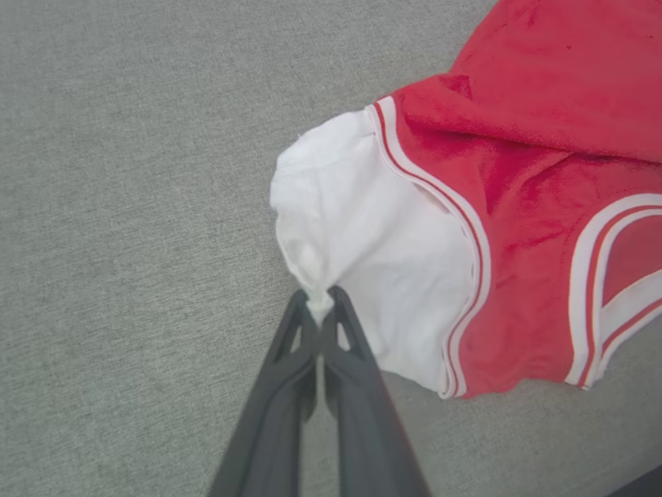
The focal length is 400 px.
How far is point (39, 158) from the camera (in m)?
0.213
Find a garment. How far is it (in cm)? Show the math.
Position in the image: (587, 182)
Endpoints: (468, 40), (657, 314)
Apparent size = sqrt((657 - 468)^2 + (314 - 40)^2) = 333 px
Physical size ≈ 20.6 cm
Depth = focal length * physical size / apparent size = 400 * 20.6 / 333 = 24.7 cm
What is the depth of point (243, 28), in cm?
26.2
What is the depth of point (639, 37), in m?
0.277
